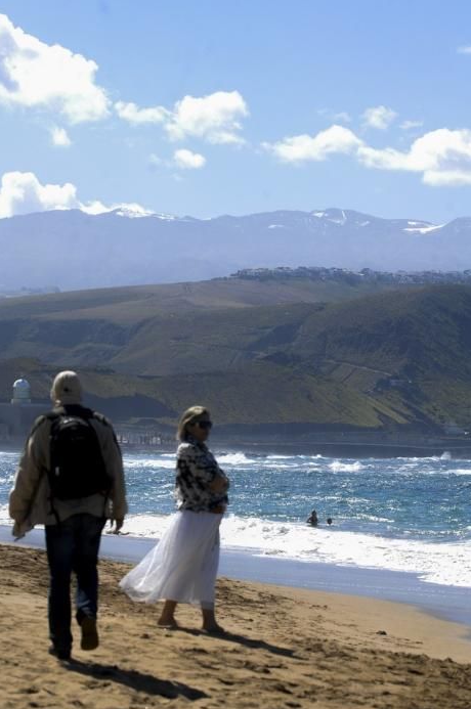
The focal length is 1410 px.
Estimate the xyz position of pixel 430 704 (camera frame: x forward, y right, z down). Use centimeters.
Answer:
(823, 114, 204)

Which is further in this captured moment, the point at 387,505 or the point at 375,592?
the point at 387,505

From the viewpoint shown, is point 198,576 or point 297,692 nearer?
point 297,692

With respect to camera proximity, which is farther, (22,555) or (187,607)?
(22,555)

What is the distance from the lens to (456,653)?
39.8ft

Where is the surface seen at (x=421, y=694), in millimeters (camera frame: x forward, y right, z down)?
(8521, 1122, 2052)

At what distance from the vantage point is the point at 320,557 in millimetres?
25308

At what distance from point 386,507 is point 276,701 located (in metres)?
41.5

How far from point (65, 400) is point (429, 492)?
55.1m

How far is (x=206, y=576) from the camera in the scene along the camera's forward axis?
10.1 meters

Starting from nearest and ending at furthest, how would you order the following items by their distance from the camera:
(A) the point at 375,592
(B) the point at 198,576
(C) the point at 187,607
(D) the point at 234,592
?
(B) the point at 198,576
(C) the point at 187,607
(D) the point at 234,592
(A) the point at 375,592

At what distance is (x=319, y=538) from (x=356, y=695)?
22088 millimetres

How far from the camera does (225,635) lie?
10.1m

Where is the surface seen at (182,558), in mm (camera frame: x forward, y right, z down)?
(10061, -376, 1452)

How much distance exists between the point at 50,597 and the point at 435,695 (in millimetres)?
2395

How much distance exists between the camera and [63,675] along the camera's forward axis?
25.7 ft

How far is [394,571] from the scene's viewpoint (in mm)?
22605

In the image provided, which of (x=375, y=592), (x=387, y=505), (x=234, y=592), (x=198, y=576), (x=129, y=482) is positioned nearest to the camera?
(x=198, y=576)

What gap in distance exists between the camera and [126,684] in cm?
779

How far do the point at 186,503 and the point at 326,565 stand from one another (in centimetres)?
1373

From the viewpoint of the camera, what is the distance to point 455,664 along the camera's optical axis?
33.4 feet

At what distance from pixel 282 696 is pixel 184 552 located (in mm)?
2231

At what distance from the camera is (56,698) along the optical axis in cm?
731
